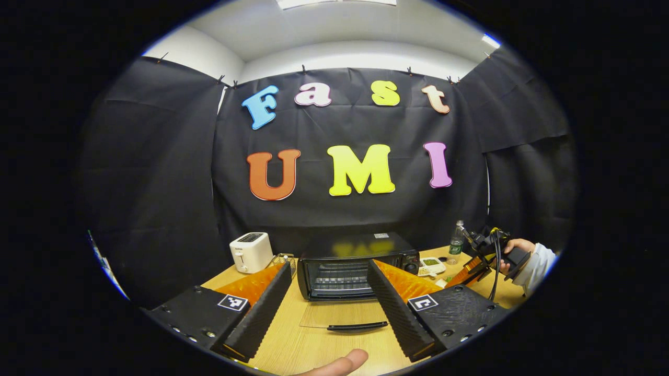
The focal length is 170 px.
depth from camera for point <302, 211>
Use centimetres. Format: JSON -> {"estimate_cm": 80.3}
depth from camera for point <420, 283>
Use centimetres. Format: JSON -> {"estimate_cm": 8.4}
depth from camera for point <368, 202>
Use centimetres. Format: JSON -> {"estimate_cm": 79.4}
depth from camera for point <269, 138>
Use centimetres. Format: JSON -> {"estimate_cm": 81.7}
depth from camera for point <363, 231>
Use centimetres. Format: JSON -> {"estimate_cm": 77.9}
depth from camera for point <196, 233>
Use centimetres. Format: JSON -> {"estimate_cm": 65.9}
